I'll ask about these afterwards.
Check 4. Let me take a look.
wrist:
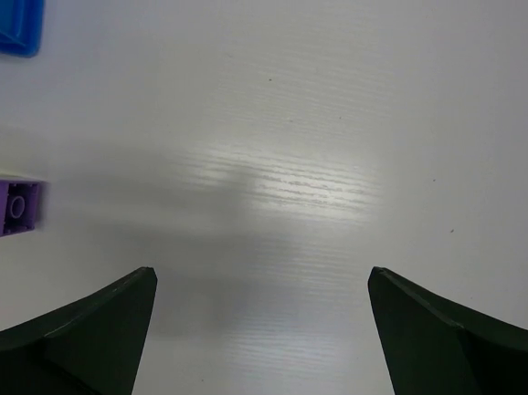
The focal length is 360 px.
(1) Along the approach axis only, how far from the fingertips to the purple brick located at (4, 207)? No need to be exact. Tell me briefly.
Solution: Approximately 2 inches.
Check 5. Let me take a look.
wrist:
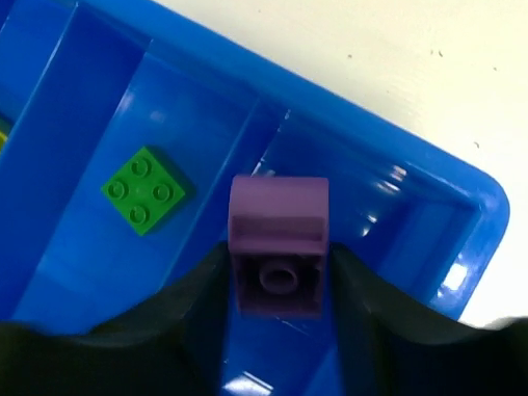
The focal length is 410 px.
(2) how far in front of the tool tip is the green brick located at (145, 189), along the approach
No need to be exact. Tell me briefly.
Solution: I'd say 2 inches.
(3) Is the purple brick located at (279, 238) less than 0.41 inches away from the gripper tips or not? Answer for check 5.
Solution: No
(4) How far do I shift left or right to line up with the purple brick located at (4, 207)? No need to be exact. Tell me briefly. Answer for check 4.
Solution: Should be 6 inches left.
